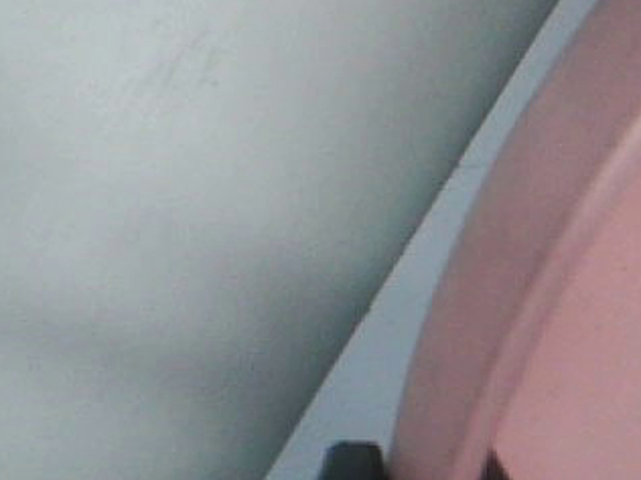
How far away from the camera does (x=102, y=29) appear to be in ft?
0.61

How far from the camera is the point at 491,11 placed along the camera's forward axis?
21.8cm

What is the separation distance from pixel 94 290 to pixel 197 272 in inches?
0.82

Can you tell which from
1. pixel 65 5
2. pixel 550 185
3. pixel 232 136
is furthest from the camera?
pixel 232 136

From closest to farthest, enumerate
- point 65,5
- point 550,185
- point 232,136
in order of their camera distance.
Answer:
point 550,185 → point 65,5 → point 232,136

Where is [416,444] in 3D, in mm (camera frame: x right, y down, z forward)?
(9, 20, 98)

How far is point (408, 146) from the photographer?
0.22 metres

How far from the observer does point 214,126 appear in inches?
7.89

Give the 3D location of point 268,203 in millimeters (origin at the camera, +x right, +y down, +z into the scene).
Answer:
(-11, -8, 211)

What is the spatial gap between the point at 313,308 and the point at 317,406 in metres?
0.03

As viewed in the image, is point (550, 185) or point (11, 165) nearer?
point (550, 185)

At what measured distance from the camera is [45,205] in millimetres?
192

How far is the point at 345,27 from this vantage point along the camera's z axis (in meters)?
0.20

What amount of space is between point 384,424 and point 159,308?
0.174 feet

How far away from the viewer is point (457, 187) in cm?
20.1

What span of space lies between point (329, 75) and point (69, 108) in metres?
0.05

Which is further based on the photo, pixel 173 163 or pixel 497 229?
pixel 173 163

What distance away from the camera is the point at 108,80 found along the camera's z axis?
189 mm

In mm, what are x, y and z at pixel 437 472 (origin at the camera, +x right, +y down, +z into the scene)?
(11, 21, 92)

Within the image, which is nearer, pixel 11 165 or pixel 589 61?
pixel 589 61

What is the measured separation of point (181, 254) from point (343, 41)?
2.13 inches

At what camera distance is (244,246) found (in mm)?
212

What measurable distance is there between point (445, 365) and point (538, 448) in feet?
0.11
